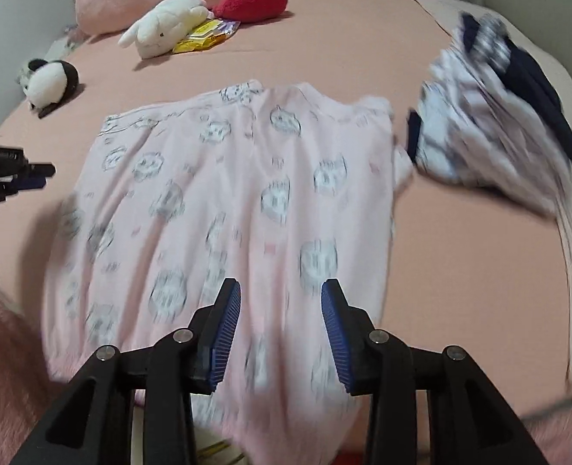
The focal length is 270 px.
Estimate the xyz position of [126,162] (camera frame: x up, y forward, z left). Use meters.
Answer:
(0.084, 0.280, 0.196)

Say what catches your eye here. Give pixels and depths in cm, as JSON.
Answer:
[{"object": "pink garment", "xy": [237, 196], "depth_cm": 23.7}, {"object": "plush toys", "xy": [168, 23], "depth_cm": 40.3}]

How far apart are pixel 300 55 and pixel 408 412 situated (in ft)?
1.65

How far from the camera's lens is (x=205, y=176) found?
0.832ft

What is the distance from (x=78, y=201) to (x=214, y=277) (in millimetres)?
222

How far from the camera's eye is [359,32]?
1.536 feet

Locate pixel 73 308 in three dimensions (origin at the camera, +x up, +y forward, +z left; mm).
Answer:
(-77, 197, 209)

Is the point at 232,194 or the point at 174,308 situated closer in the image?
the point at 174,308

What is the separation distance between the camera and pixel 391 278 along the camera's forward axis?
0.20 metres

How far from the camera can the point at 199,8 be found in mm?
445

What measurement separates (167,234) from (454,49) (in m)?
0.36

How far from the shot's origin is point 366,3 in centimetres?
62.5

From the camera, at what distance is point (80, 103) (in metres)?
0.42

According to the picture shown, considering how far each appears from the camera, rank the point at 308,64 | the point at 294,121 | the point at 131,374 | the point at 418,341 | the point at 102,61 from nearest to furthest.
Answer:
the point at 131,374
the point at 418,341
the point at 294,121
the point at 308,64
the point at 102,61

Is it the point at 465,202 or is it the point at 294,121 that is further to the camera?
the point at 294,121

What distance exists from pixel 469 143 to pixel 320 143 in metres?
0.15

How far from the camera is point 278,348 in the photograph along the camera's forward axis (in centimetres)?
17.6

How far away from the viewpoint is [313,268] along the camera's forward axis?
20.0 centimetres
